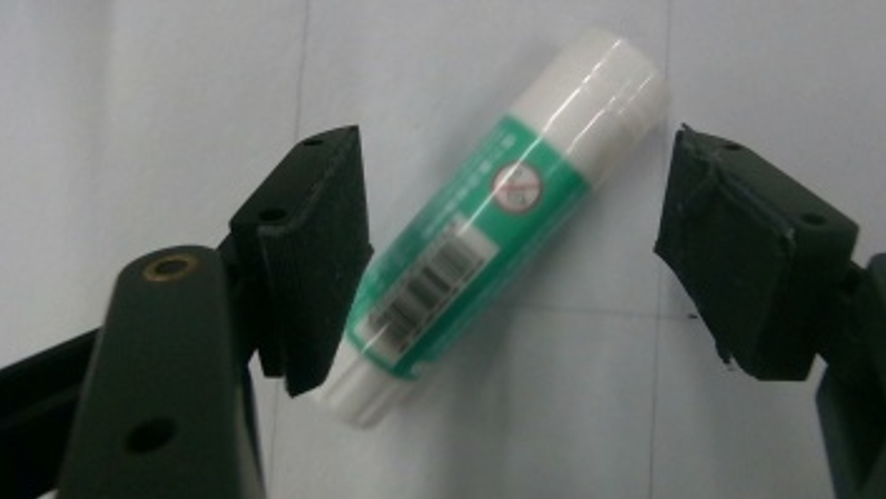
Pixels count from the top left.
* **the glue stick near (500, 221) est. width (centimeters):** 2.3
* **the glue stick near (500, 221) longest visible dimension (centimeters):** 9.4
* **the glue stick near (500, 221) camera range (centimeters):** 10.8
